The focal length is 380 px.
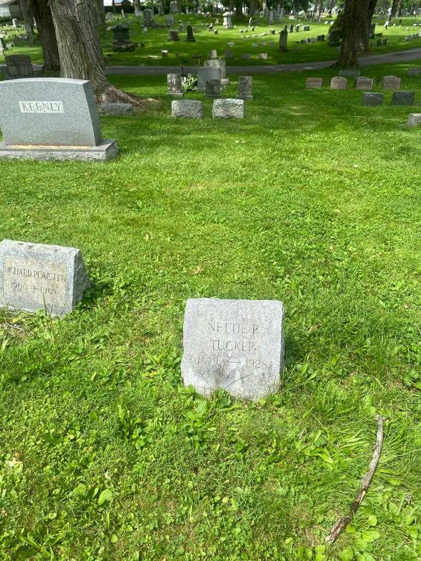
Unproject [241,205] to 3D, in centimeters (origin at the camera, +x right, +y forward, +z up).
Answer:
(49, 614, 119)

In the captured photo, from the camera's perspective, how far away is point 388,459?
8.57 ft

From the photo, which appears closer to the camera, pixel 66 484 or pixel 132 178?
pixel 66 484

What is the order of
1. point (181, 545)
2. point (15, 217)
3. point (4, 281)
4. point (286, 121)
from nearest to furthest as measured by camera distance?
1. point (181, 545)
2. point (4, 281)
3. point (15, 217)
4. point (286, 121)

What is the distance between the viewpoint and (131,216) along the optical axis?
19.3 ft

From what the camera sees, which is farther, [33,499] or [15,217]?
[15,217]

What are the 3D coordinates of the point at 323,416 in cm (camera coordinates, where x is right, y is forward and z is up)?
(86, 291, -103)

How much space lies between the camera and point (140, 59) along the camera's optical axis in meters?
24.5

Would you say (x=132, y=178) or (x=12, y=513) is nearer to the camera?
(x=12, y=513)

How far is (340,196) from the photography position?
6.42 metres

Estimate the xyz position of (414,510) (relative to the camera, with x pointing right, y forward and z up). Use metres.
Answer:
(1.25, 2.36, -1.41)

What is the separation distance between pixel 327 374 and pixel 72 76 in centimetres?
1043

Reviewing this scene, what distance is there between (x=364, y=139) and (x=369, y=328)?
7.17 metres

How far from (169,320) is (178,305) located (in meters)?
0.25

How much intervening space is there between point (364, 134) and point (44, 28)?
53.1ft

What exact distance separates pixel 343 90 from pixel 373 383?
15134 millimetres

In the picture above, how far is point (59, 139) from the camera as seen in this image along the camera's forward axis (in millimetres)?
8023

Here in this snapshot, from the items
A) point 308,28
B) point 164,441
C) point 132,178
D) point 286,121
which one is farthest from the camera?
point 308,28

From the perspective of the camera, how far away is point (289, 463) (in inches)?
104

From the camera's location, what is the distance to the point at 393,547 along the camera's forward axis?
2205mm

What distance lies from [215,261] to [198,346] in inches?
76.7

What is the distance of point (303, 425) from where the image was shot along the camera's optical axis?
2.84m

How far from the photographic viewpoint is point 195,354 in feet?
10.0
